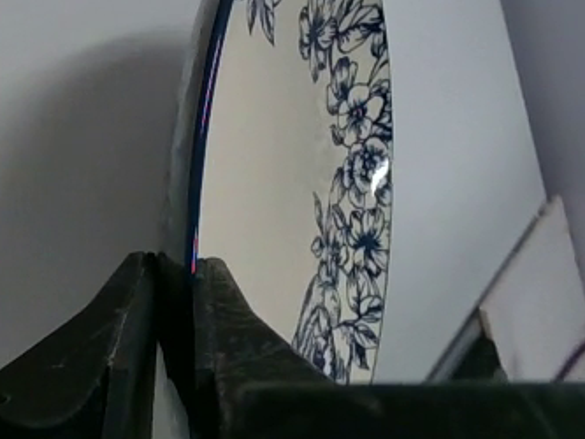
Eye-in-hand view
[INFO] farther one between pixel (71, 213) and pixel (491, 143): pixel (491, 143)
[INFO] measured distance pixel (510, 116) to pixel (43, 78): 424 millimetres
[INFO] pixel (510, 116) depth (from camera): 561 millimetres
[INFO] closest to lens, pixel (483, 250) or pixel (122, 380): pixel (122, 380)
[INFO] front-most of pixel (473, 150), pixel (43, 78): pixel (43, 78)
